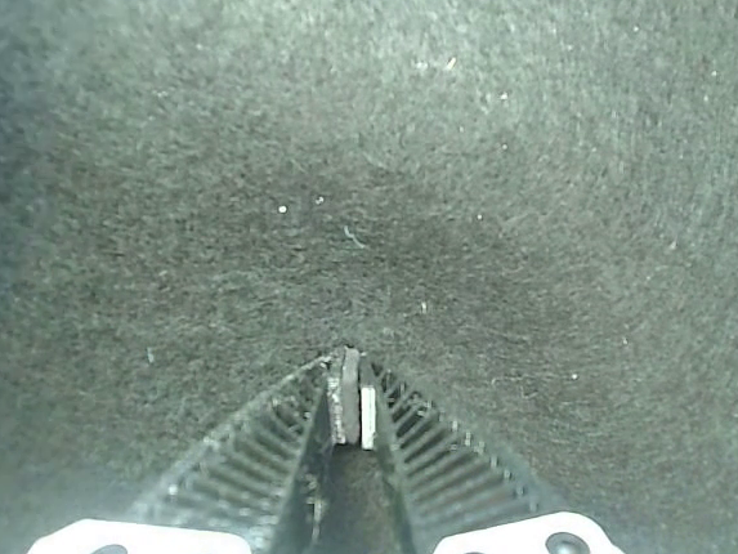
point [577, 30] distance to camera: 10.4cm
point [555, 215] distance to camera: 11.0cm
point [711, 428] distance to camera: 11.9cm
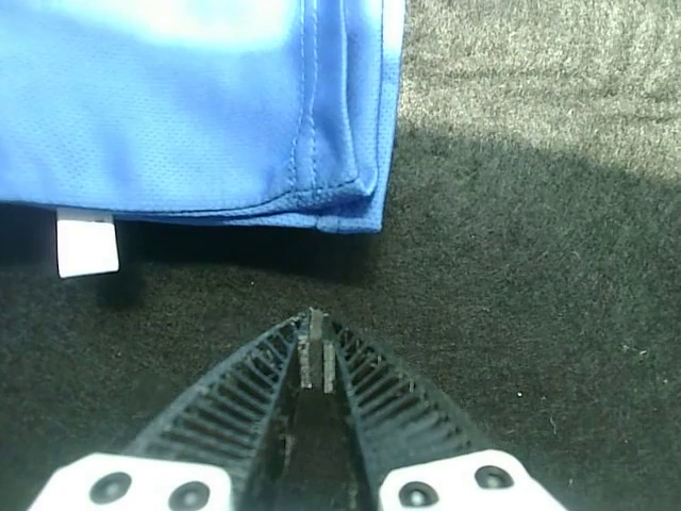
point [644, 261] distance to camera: 15.1cm
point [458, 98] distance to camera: 14.7cm
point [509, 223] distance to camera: 14.8cm
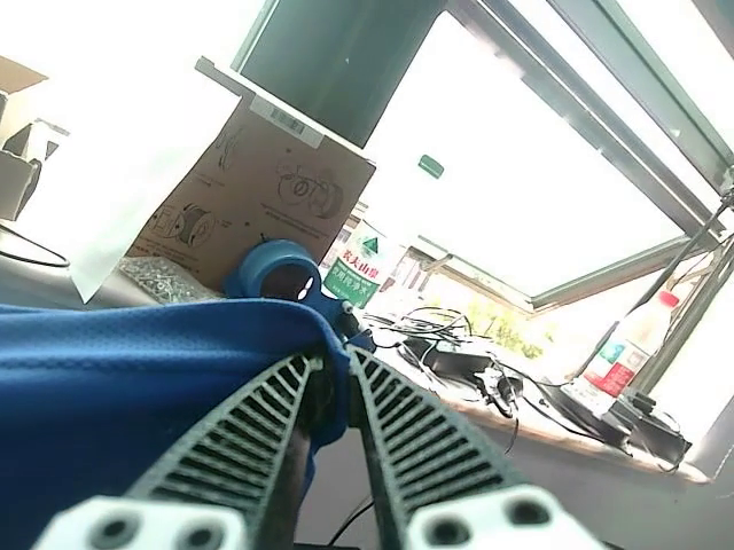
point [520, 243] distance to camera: 109.2cm
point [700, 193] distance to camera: 99.1cm
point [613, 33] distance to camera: 72.4cm
